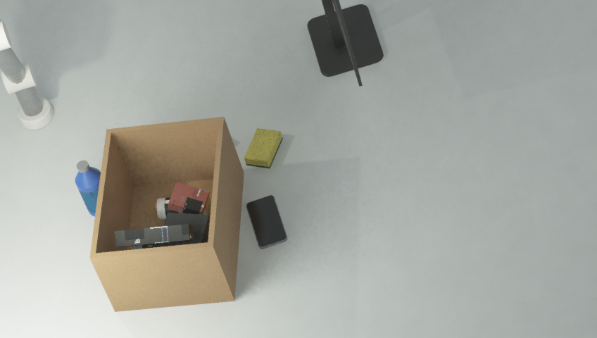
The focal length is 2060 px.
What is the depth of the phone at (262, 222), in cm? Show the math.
True size ≈ 7.1 cm
Edges: (252, 226), (280, 217)
Size in pixels = √((280 - 252)² + (226 - 217)²) = 29 px
Depth = focal length · true size / size in pixels = 2060 · 7.1 / 29 = 504.3 cm
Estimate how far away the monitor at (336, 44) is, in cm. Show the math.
True size ≈ 16.7 cm
Edges: (315, 51), (375, 32)
Size in pixels = √((375 - 315)² + (51 - 32)²) = 63 px
Depth = focal length · true size / size in pixels = 2060 · 16.7 / 63 = 546.1 cm
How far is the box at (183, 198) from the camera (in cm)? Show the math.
True size ≈ 8.9 cm
Edges: (171, 195), (206, 205)
Size in pixels = √((206 - 171)² + (205 - 195)²) = 36 px
Depth = focal length · true size / size in pixels = 2060 · 8.9 / 36 = 509.3 cm
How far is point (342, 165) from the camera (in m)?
5.175
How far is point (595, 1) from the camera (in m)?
5.352
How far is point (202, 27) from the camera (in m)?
5.591
